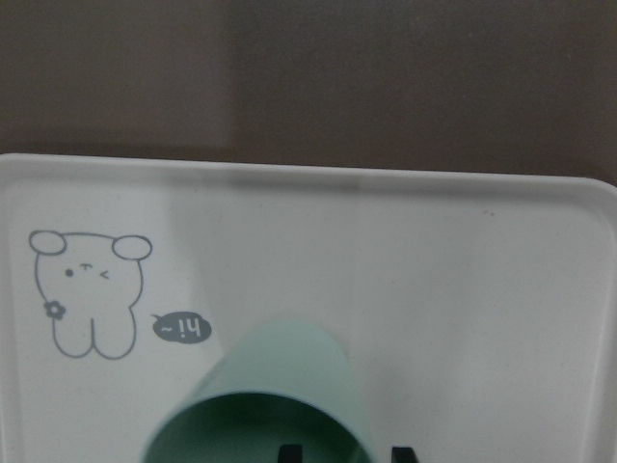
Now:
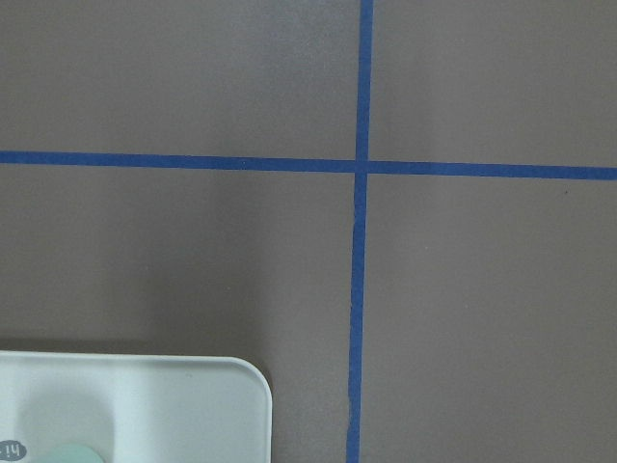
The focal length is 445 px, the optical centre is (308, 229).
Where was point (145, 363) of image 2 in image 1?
[415, 191]
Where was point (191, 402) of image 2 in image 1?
[490, 258]
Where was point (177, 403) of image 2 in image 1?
[466, 259]
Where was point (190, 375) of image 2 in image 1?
[492, 212]
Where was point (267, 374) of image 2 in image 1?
out of view
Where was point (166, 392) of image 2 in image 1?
[447, 239]
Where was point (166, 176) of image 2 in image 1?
out of view
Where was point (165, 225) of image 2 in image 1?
out of view
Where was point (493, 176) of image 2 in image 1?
out of view
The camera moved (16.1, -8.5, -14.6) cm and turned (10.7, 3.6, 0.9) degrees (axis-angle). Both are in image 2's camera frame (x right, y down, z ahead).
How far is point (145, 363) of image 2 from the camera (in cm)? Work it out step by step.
Same point in image 1: (415, 191)
Lens distortion: small
Corrected for the turn = (415, 191) rotated by (-10.7, -3.6, -0.9) degrees = (386, 273)
Shift in x = 386 - 145 = 241 px
Pixels from centre = 386 - 308 = 78 px
Depth = (focal length × move right - pixels from centre × move ahead) / shift = (445 × 16.1 - 78 × (-14.6)) / 241 = (7164.5 - (-1138.8)) / 241 = 8303.3 / 241 = 34.5 cm
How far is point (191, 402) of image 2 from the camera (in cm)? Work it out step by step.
Same point in image 1: (490, 258)
Lens distortion: small
Corrected for the turn = (490, 258) rotated by (-10.7, -3.6, -0.9) degrees = (464, 339)
Shift in x = 464 - 191 = 273 px
Pixels from centre = 464 - 308 = 156 px
Depth = (focal length × move right - pixels from centre × move ahead) / shift = (445 × 16.1 - 156 × (-14.6)) / 273 = (7164.5 - (-2277.6)) / 273 = 9442.1 / 273 = 34.6 cm
